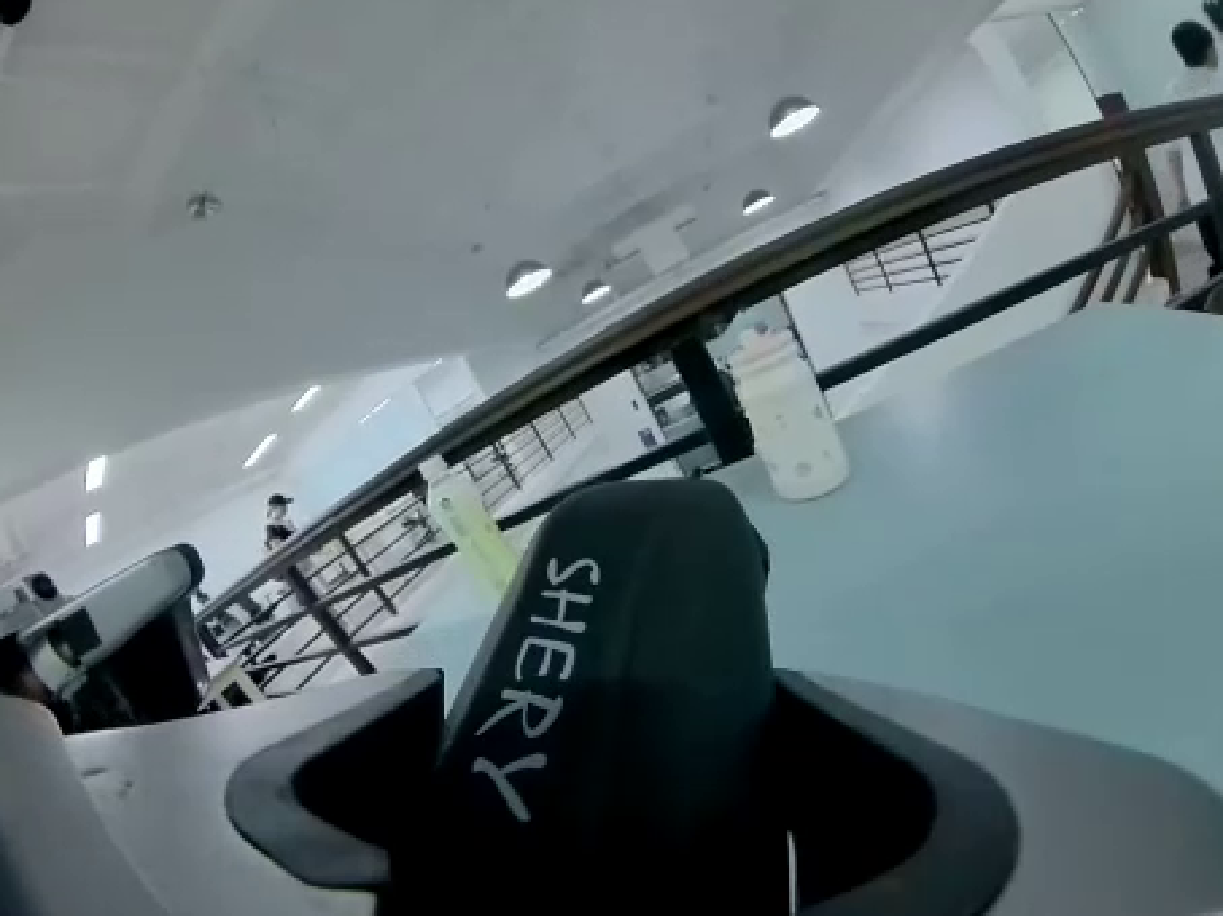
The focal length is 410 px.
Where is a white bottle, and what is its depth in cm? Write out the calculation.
Pixel: (779, 418)
Edge pixels: (749, 422), (823, 395)
Size in the image = √((823 - 749)² + (422 - 395)²) = 79 px
Real size ≈ 7.7 cm
Distance = focal length · real size / size in the image = 410 · 7.7 / 79 = 40.0 cm
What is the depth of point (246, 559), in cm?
583.9
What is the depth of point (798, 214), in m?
6.165
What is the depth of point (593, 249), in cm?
606.9
